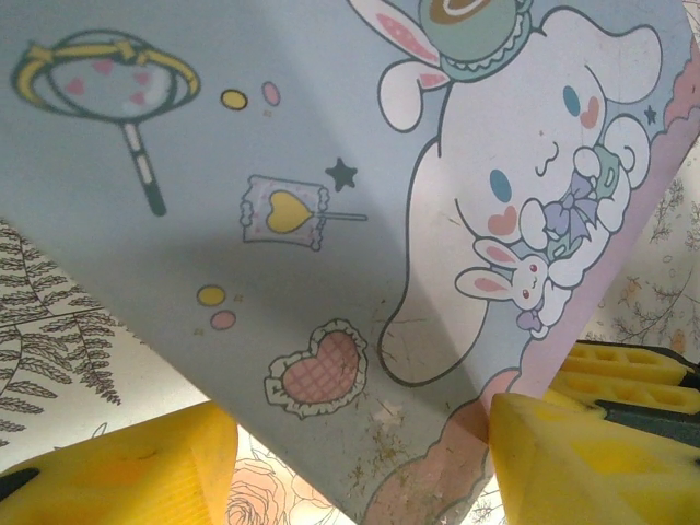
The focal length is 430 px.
I'd like the distance from the camera to the spot at pixel [357, 78]. Measure in millimeters. A rough figure will do. 76 millimeters.
Tell me how far it is between the spot at pixel [143, 233] and the spot at pixel [327, 33]. Measure in millimeters. A rough figure will do. 45 millimeters.
Range to the spot at pixel [143, 233], in millimeters? A rough figure will do. 62 millimeters.
From where this photo was taken, how far away is the spot at pixel [323, 19], in millimeters? A rough figure will do. 72 millimeters.
